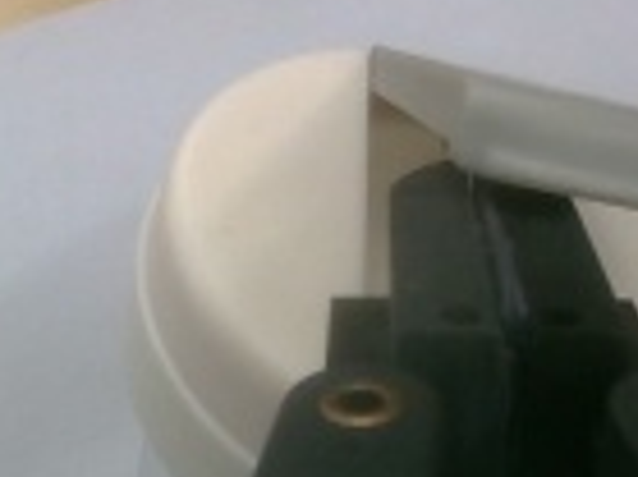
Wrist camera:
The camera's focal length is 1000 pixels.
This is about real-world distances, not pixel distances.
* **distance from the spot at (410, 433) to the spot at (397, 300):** 2 centimetres
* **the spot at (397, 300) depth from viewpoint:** 9 centimetres
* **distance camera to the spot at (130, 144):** 31 centimetres
